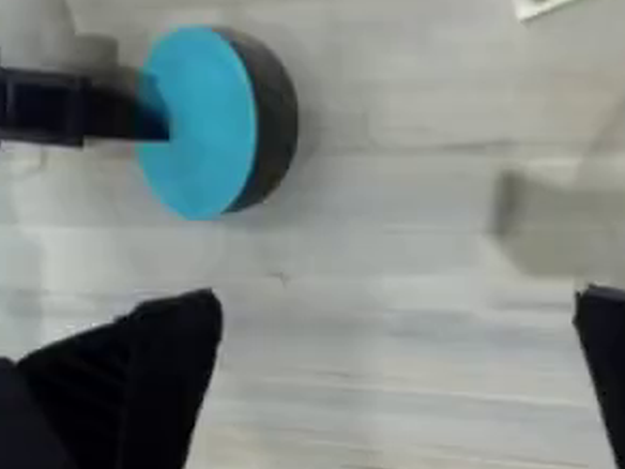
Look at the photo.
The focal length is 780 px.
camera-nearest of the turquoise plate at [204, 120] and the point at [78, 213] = The turquoise plate at [204, 120]
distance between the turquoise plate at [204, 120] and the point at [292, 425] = 0.20 meters
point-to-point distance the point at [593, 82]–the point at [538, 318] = 0.13 meters
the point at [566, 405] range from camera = 0.44 meters
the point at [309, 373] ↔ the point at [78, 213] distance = 0.19 meters
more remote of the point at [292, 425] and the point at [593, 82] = The point at [292, 425]
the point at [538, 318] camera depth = 0.44 meters
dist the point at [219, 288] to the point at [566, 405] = 0.23 meters
